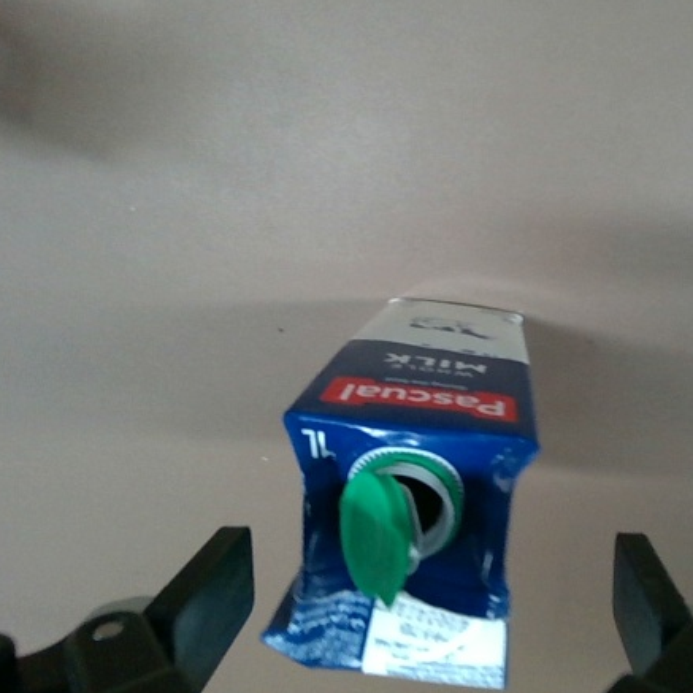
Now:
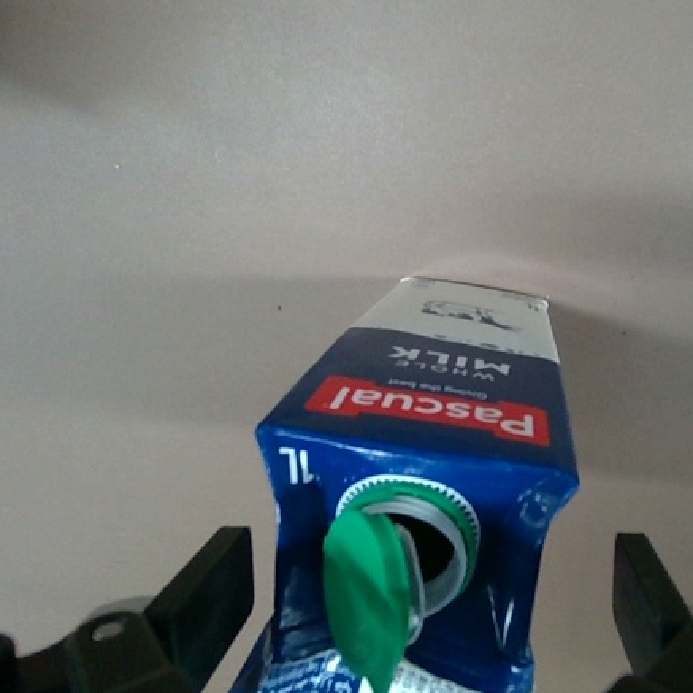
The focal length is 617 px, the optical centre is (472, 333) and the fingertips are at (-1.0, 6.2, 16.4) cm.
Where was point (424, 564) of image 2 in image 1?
[419, 513]
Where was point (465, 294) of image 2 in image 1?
[447, 310]
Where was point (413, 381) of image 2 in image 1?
[405, 378]
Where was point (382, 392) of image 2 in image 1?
[381, 387]
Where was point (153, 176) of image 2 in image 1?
[165, 216]
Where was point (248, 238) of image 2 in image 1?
[251, 269]
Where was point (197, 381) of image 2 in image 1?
[206, 398]
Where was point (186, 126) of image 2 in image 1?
[194, 171]
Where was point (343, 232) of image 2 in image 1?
[337, 260]
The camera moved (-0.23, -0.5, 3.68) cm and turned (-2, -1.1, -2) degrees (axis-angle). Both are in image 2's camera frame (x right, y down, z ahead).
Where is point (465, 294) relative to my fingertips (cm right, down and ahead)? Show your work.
In image 1: (447, 310)
Lens distortion: small
Corrected for the turn = (447, 310) rotated by (2, 1.1, 2) degrees = (460, 288)
Parallax in y = 288 - 294 = -6 px, too small to triangulate
Depth ≈ 28.9 cm
Right of the camera = (x - centre x) · depth / focal length = (465 - 472) · 28.9 / 617 = -0.3 cm
Down from the camera = (y - centre y) · depth / focal length = (294 - 333) · 28.9 / 617 = -1.8 cm
From the fingertips = (right, down, depth) - fingertips = (-0.3, -1.8, 28.9) - (-1.0, 6.2, 16.4) = (0.7, -8.0, 12.5) cm
Is that point where the fingertips would close? no
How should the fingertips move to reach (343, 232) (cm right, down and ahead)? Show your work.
In image 1: (337, 260)
Lens distortion: small
Corrected for the turn = (337, 260) rotated by (2, 1.1, 2) degrees = (352, 234)
Parallax in x = 352 - 343 = 9 px, too small to triangulate
Depth ≈ 31.0 cm
Right of the camera = (x - centre x) · depth / focal length = (343 - 472) · 31.0 / 617 = -6.5 cm
Down from the camera = (y - centre y) · depth / focal length = (232 - 333) · 31.0 / 617 = -5.1 cm
From the fingertips = (right, down, depth) - fingertips = (-6.5, -5.1, 31.0) - (-1.0, 6.2, 16.4) = (-5.5, -11.3, 14.6) cm
Is that point where the fingertips would close? no
